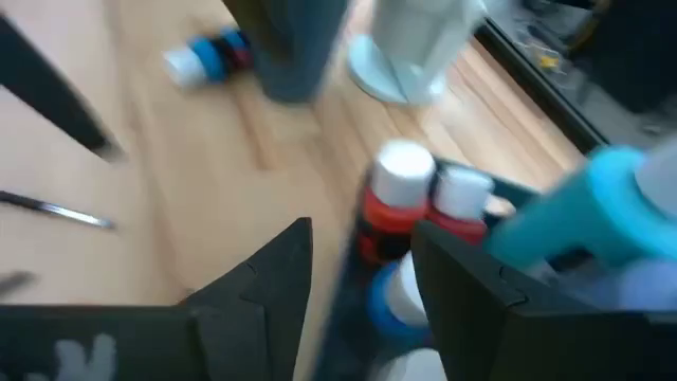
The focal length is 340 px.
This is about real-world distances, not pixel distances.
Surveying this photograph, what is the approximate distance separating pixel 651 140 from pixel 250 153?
92.13 inches

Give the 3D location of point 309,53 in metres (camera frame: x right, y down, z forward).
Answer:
(-0.019, -0.102, 0.252)

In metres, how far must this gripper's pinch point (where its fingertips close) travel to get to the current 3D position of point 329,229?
0.141

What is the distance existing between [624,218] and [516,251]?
1.91 inches

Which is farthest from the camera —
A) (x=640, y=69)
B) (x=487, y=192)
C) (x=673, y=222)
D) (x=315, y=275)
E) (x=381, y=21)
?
(x=640, y=69)

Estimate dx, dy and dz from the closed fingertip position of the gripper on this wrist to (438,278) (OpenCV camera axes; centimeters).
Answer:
(1.5, 0.3, -2.3)

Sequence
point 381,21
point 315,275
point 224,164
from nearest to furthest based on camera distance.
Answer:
point 315,275, point 224,164, point 381,21

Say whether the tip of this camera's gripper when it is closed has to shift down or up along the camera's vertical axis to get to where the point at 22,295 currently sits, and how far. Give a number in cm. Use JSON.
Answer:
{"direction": "down", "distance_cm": 3.9}

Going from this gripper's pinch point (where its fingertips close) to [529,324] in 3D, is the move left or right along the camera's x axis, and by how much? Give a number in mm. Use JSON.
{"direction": "right", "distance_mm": 20}

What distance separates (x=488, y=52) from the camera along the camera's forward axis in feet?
1.353

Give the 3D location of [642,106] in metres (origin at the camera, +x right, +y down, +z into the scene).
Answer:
(1.689, -0.473, 1.867)

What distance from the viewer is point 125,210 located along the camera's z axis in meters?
0.227

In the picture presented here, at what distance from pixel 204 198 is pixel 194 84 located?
11.5cm

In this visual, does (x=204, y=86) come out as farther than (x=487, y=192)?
Yes

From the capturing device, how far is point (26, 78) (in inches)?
2.37

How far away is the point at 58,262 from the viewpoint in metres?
0.202

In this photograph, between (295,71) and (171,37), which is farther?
(171,37)

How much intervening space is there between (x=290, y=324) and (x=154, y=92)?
27.5cm

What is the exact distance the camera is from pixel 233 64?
0.294 meters

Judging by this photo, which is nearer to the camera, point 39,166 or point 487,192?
point 487,192

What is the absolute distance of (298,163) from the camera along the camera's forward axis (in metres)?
0.274

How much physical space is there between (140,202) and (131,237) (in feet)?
0.084

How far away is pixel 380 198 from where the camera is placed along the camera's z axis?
0.171 meters

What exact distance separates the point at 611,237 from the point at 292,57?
0.220m

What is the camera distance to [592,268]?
12.9 cm

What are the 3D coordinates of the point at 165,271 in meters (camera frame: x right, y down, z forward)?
(-0.105, 0.049, 0.211)

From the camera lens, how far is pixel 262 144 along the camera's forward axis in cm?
27.7
